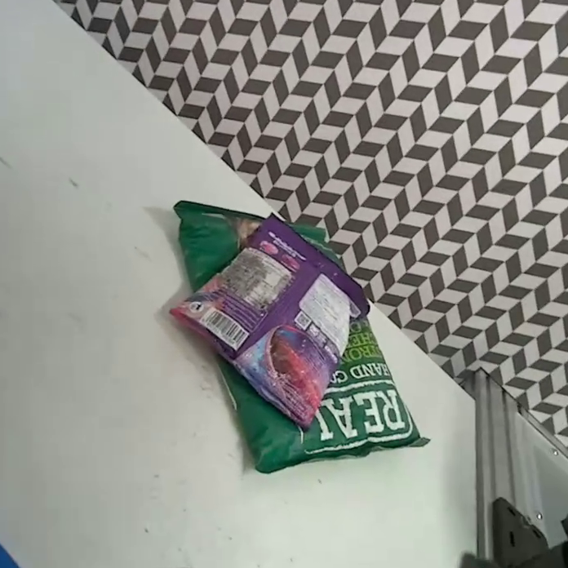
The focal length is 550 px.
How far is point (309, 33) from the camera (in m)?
0.616
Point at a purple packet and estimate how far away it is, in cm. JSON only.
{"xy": [275, 309], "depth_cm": 44.9}
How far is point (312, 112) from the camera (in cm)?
64.7
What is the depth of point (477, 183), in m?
0.619
